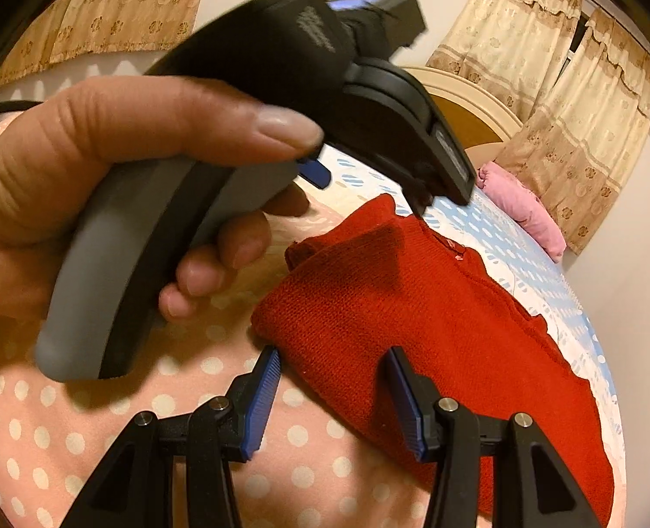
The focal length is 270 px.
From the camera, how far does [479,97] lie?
3.823ft

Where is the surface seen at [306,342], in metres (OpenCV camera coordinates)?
(-0.008, 0.033, 0.108)

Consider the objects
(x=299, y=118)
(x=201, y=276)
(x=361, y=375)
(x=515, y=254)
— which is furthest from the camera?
(x=515, y=254)

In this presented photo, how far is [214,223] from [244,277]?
0.214ft

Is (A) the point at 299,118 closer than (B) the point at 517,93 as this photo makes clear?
Yes

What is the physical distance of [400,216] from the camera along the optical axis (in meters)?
0.28

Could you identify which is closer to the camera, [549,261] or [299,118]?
[299,118]

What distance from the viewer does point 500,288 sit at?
0.794ft

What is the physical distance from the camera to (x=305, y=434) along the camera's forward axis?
9.4cm

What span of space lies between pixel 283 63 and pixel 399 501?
158mm

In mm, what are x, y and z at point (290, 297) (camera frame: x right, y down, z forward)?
(-15, 15, 116)

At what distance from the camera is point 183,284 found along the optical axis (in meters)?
0.07

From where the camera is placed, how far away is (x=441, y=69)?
1221 mm

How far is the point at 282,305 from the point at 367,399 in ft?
0.18

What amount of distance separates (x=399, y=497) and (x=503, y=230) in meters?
0.70

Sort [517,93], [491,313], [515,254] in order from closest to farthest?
1. [491,313]
2. [515,254]
3. [517,93]

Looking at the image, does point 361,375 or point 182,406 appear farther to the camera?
point 361,375

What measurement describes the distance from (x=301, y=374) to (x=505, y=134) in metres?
1.71

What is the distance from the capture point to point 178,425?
0.06 meters

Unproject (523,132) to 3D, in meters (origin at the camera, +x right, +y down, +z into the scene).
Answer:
(1.129, -0.791, 1.082)

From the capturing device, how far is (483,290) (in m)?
0.23

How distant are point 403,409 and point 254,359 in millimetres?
66

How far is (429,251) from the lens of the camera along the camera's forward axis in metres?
0.23
